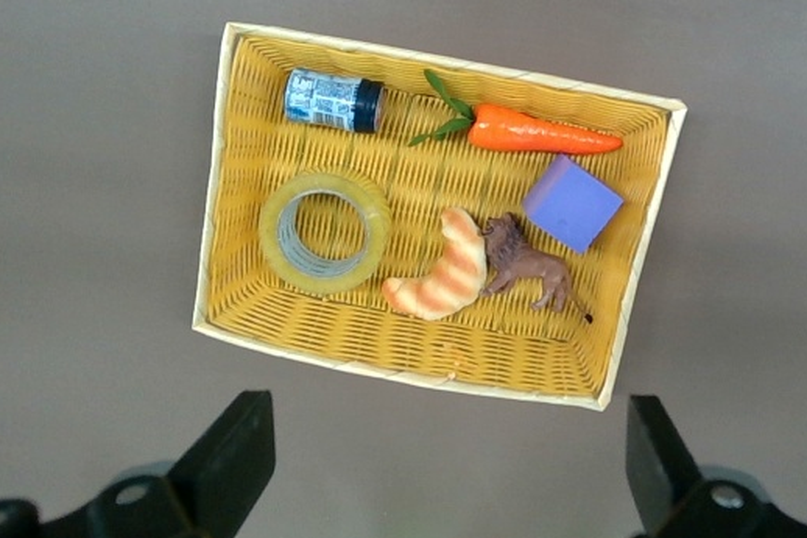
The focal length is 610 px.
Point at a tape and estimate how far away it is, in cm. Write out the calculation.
Location: (313, 273)
Opposite edges: (259, 233), (388, 233)
Size in the image = 388 − 259 = 129 px
Real size ≈ 11.4 cm
Depth = focal length × real size / size in the image = 610 × 11.4 / 129 = 53.9 cm
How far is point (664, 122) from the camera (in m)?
0.524
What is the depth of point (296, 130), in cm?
56.5
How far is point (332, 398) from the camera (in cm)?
62.0
